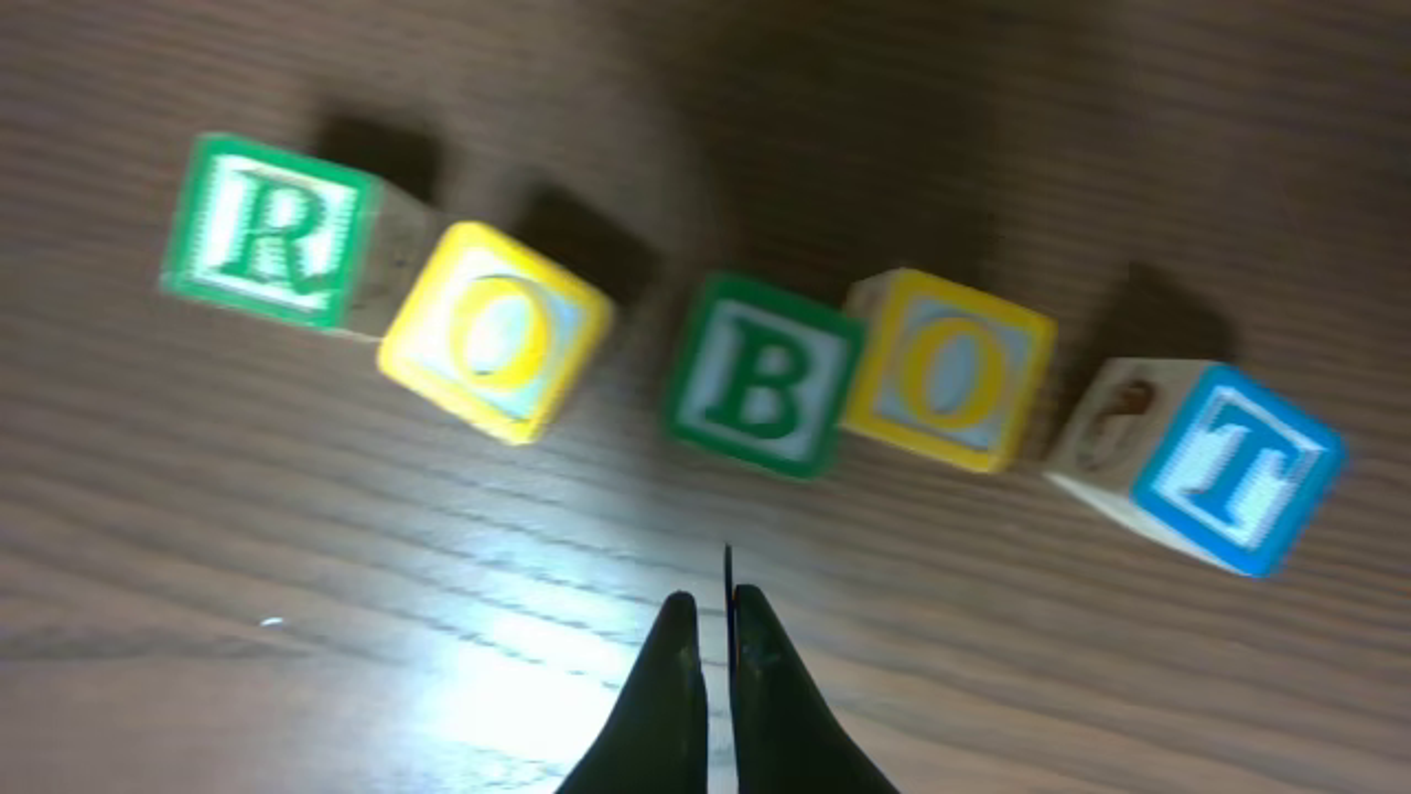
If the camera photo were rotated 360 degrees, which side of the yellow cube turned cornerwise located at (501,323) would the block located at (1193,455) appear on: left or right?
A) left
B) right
B)
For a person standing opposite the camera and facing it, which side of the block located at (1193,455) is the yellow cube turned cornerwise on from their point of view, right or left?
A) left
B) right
B)
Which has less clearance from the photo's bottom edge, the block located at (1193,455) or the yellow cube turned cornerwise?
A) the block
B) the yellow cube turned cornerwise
A)
